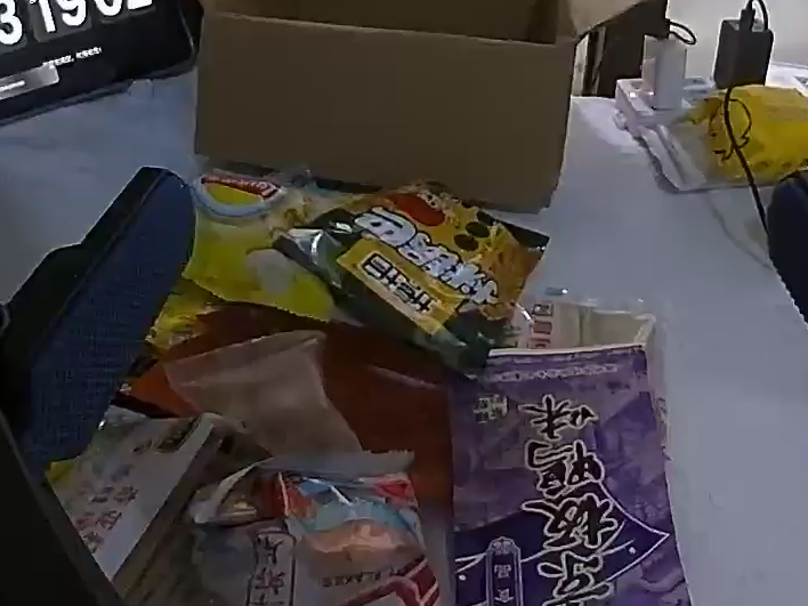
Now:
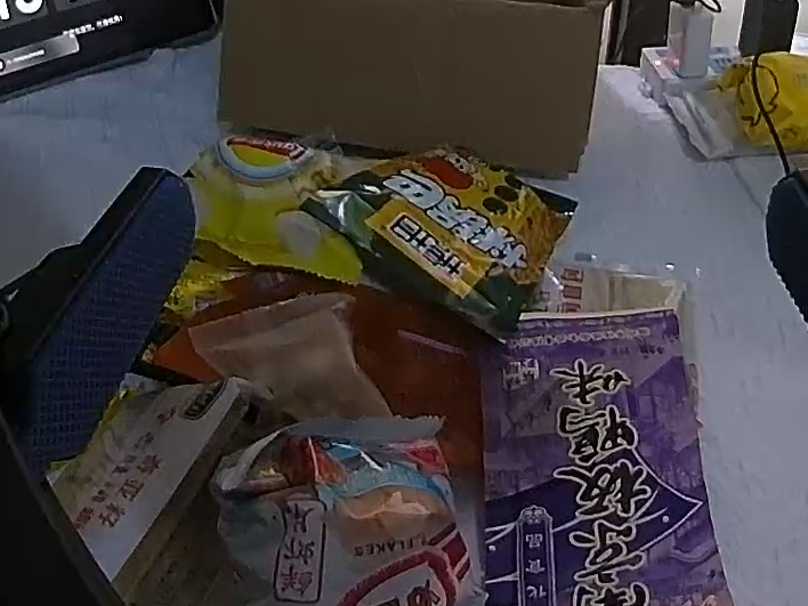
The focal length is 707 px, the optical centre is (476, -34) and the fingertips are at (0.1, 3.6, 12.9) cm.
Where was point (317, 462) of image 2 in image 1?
[287, 497]
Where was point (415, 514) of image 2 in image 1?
[383, 546]
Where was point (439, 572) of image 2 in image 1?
[408, 601]
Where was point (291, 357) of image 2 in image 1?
[263, 393]
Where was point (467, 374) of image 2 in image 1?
[436, 410]
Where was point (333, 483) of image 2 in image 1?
[302, 517]
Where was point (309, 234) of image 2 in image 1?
[281, 272]
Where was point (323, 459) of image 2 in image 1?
[293, 493]
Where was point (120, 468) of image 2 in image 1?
[98, 498]
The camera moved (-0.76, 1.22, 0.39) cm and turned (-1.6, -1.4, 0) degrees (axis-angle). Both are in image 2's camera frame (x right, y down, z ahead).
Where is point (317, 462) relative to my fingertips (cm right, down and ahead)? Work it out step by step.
Match in image 1: (287, 497)
Lens distortion: too large to triangulate
Depth ≈ 18.5 cm
Right of the camera ≈ -5.2 cm
Down from the camera ≈ 16.3 cm
Offset = (right, down, depth) − fingertips = (-5.2, 16.3, 18.5) − (0.1, 3.6, 12.9) = (-5.3, 12.7, 5.6) cm
Would closing now pinch that exact spot? no
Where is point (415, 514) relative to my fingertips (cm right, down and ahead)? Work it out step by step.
Match in image 1: (383, 546)
Lens distortion: too large to triangulate
Depth ≈ 18.1 cm
Right of the camera ≈ -2.0 cm
Down from the camera ≈ 18.1 cm
Offset = (right, down, depth) − fingertips = (-2.0, 18.1, 18.1) − (0.1, 3.6, 12.9) = (-2.1, 14.5, 5.2) cm
Would closing now pinch that exact spot? no
